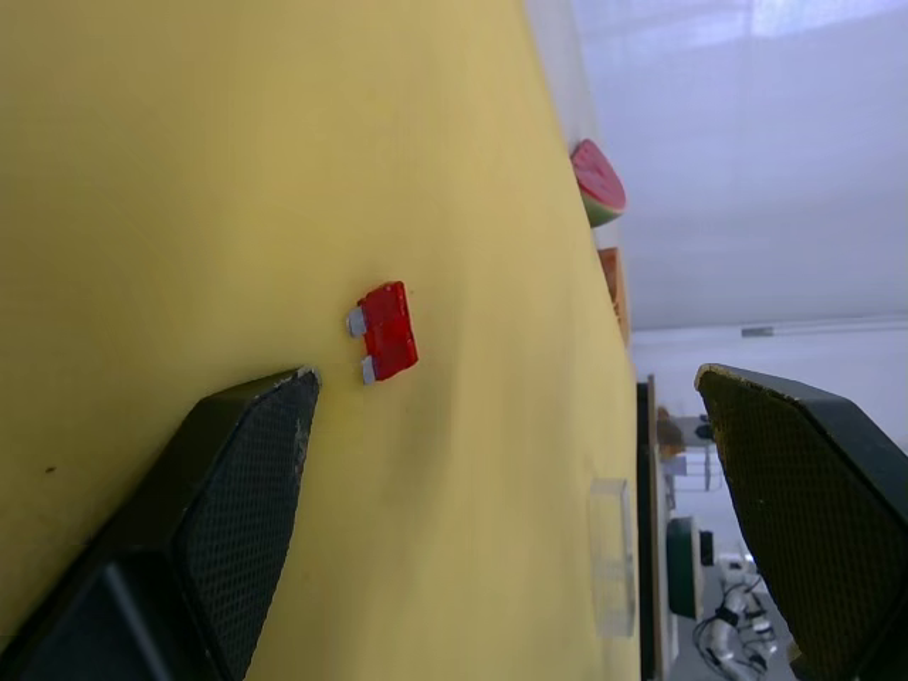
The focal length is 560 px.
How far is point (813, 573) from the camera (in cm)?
6.7
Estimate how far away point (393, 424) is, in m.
0.125
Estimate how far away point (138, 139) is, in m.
0.073
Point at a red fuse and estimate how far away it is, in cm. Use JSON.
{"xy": [379, 318], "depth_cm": 11.6}
